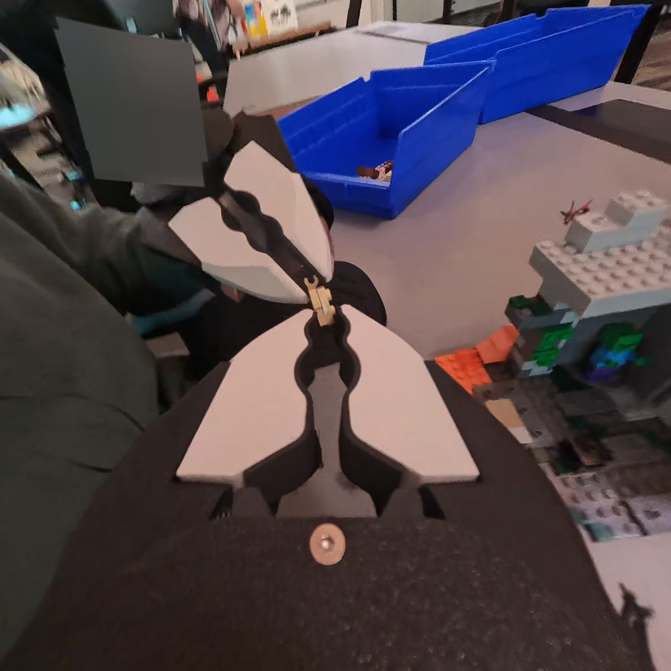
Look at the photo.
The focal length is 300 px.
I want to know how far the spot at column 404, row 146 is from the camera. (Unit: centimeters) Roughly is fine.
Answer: 32 cm
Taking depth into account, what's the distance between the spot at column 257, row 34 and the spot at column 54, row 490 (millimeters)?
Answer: 3291 mm
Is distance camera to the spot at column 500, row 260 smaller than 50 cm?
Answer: yep
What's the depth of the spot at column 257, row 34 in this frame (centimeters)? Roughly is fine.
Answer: 231 cm
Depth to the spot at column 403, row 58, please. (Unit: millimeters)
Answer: 774 mm
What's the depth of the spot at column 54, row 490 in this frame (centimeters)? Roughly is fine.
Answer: 14 cm
